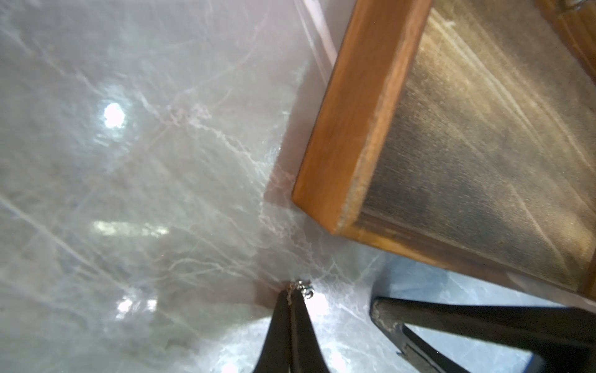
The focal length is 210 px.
[request] Camera distance of the marble table at (129, 194)? Answer in centimetres.
[reply] 7.1 cm.
[request] Is the gap between the camera and the spot at pixel (495, 357) smaller than 32 cm? (Y/N)
[reply] Y.
[request] Answer this for the image: the spot at pixel (325, 280) closer to the camera than the spot at pixel (166, 206)? (Y/N)
[reply] N.
[request] Please estimate how far the spot at pixel (166, 206) lies from the marble table at (129, 194). Answer in centimetres.
[reply] 1.2 cm.
[request] does the spot at pixel (274, 151) exceed 3.8 cm in distance from the camera
(Y/N)
[reply] Y.
[request] Has the spot at pixel (280, 67) got more than 4 cm of space between it and the camera? (Y/N)
[reply] Y.
[request] Guess how far the spot at pixel (117, 212) is from the lens. Answer in centimetres.
[reply] 7.1 cm.
[request] How far does the spot at pixel (93, 36) lie from the point of view of this shot? Answer in centimetres.
[reply] 6.3 cm.
